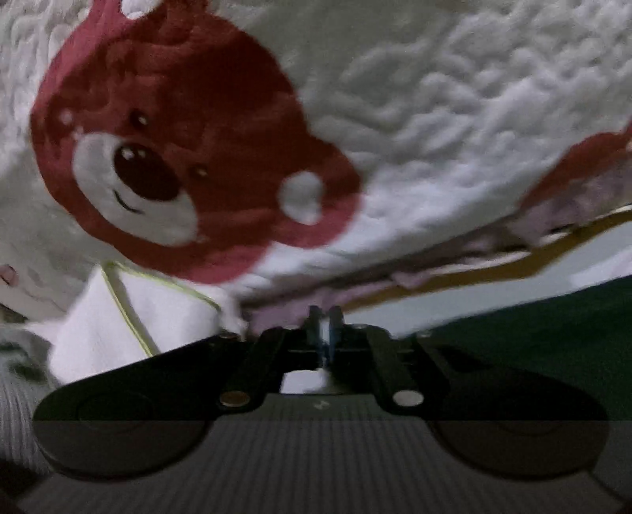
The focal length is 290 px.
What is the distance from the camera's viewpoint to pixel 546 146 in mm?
127

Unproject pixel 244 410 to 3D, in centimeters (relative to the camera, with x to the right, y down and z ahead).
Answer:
(-1.7, 3.5, 5.9)

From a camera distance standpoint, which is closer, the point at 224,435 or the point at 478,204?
the point at 224,435

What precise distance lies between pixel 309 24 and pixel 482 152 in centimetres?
11.5

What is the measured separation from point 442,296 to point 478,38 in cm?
16.1

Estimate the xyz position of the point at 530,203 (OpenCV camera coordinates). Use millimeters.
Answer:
(134, -33, 155)

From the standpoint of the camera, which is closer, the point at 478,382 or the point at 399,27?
the point at 478,382

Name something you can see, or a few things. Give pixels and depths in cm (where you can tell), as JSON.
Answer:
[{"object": "white quilted bedspread", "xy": [435, 119], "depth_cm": 13.9}, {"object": "big red bear", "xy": [178, 158]}]

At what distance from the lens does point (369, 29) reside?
4.36 inches

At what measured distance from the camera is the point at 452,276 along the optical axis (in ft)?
0.643

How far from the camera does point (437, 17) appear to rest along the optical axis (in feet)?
0.324

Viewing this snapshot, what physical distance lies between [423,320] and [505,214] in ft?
0.292

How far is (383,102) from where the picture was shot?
13.9 cm

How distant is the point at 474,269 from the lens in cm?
19.3

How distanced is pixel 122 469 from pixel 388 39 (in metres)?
0.177

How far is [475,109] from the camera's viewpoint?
129 mm

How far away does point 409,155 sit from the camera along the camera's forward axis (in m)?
0.158

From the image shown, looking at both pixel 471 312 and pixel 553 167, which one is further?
pixel 471 312
